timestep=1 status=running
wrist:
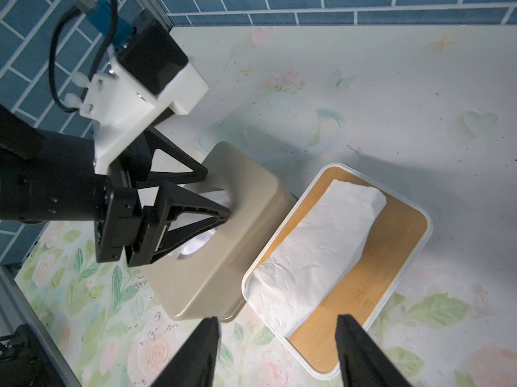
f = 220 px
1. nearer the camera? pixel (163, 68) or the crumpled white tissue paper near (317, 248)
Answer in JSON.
{"result": "pixel (163, 68)"}
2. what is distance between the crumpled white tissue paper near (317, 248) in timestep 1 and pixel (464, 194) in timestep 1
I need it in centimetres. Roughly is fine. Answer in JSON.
{"result_cm": 21}
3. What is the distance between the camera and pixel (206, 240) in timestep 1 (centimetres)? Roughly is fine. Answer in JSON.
{"result_cm": 23}
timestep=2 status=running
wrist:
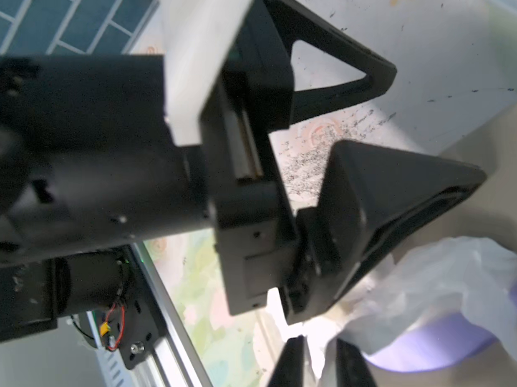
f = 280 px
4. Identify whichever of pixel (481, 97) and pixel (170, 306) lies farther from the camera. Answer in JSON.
{"result": "pixel (170, 306)"}
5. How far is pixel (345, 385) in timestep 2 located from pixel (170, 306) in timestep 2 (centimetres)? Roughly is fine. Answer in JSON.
{"result_cm": 31}
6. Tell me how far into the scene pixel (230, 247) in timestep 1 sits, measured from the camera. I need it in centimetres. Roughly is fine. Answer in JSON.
{"result_cm": 22}
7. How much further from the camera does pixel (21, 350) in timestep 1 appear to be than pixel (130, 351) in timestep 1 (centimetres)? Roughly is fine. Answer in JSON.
{"result_cm": 7}
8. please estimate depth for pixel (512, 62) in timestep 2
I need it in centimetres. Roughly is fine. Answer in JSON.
{"result_cm": 17}
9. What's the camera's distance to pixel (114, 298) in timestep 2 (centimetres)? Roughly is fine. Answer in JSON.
{"result_cm": 37}
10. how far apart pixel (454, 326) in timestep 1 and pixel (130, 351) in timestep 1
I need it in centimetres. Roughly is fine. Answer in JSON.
{"result_cm": 43}
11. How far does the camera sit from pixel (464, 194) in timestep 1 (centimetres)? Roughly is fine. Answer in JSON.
{"result_cm": 24}
